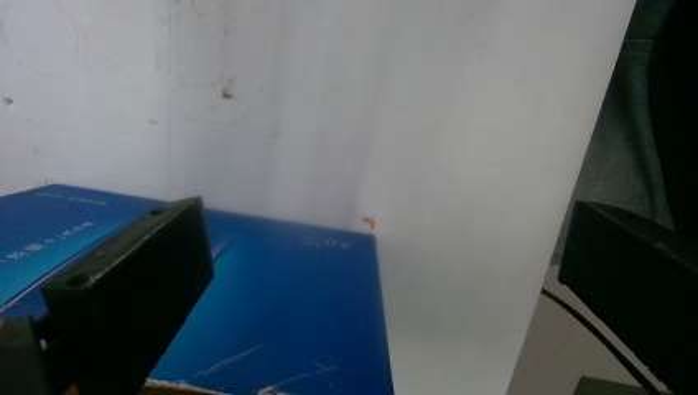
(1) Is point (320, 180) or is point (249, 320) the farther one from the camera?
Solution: point (320, 180)
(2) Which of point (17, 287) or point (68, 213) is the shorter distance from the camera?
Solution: point (17, 287)
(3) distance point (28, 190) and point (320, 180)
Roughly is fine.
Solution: 20 centimeters
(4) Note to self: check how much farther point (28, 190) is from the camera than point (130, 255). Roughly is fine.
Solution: 18 centimeters
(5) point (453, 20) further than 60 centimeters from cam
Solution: no
